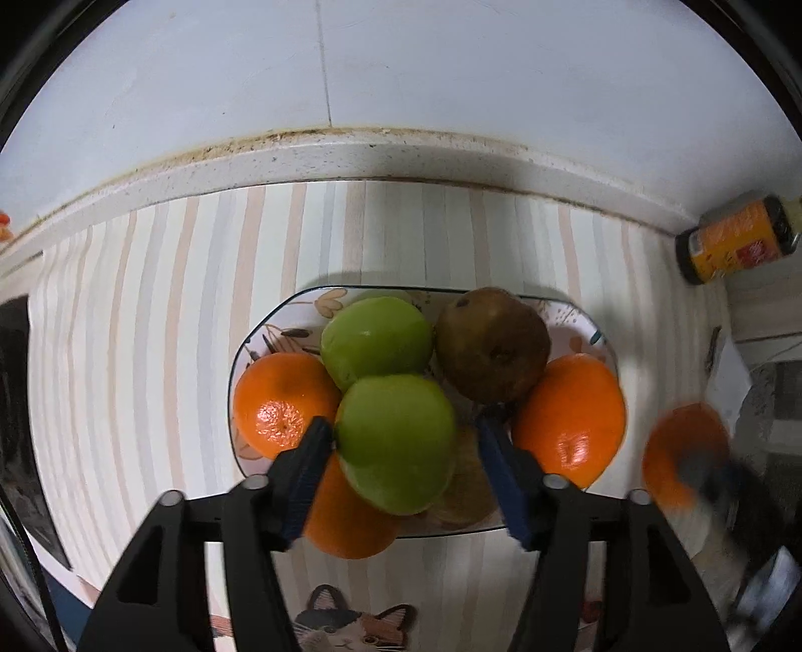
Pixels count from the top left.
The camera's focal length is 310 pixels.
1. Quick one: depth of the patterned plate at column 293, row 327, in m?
0.182 metres
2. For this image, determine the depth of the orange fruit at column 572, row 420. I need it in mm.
137 millimetres
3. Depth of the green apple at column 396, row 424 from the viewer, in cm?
10.2 centimetres
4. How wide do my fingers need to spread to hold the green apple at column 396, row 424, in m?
0.044 metres
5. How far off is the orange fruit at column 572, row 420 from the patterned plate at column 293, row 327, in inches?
6.6 inches
